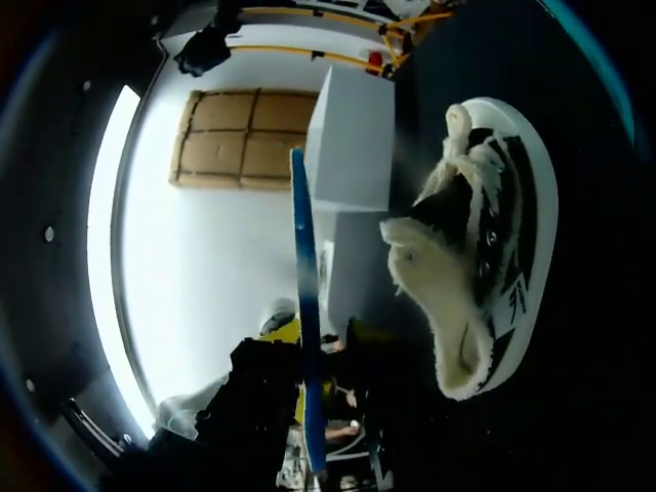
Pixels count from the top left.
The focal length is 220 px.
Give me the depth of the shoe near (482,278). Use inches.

3.5

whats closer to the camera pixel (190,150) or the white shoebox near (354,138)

white shoebox near (354,138)

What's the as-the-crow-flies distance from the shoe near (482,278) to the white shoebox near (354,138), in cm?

34.0

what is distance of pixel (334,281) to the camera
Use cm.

72.8

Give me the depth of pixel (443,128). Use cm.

23.4

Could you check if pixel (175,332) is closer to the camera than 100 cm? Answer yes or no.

No.

